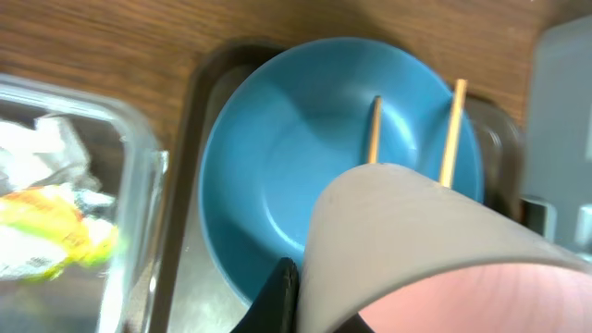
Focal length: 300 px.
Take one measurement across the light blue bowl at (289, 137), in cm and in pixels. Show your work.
True size ≈ 18.3 cm
Edge pixels: (202, 219), (430, 69)
Apparent size = √((430 − 202)² + (219 − 69)²) = 273 px
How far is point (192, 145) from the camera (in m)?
0.221
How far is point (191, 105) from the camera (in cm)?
21.7
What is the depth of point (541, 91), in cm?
28.3
